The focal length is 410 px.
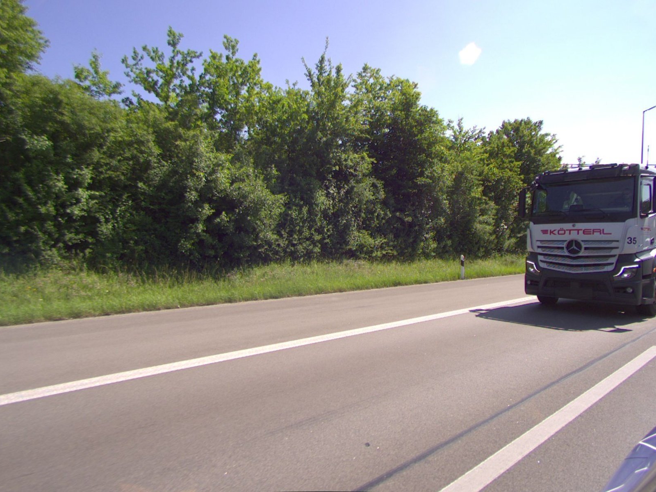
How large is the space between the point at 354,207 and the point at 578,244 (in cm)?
1303

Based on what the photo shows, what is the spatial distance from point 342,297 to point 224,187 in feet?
17.8

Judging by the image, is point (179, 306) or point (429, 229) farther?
point (429, 229)

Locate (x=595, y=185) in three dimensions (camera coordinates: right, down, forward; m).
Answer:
(6.96, -1.53, 10.61)

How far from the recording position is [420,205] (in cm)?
2279

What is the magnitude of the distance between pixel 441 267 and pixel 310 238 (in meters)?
5.93

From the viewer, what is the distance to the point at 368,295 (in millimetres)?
11866

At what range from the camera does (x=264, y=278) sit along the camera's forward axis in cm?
1401

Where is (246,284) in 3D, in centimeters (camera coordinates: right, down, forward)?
(-253, 114, 1263)

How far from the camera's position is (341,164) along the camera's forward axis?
63.9 ft

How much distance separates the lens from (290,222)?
16829mm

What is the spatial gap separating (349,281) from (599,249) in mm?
7296

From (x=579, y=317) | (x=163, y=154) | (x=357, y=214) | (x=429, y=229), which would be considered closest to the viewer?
(x=579, y=317)

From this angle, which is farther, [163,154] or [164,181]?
[163,154]

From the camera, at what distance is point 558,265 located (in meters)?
9.38

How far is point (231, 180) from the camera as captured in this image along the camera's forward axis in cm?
1451

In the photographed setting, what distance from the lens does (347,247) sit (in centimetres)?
1795

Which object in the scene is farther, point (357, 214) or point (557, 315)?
point (357, 214)

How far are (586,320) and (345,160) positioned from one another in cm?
1290

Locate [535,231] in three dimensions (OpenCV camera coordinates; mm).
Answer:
(5029, -345, 9899)

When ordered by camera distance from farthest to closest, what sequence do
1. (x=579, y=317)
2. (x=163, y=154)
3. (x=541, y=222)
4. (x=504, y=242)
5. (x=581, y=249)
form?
1. (x=504, y=242)
2. (x=163, y=154)
3. (x=541, y=222)
4. (x=581, y=249)
5. (x=579, y=317)

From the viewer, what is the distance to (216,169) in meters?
13.6

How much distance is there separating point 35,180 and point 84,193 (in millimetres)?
1187
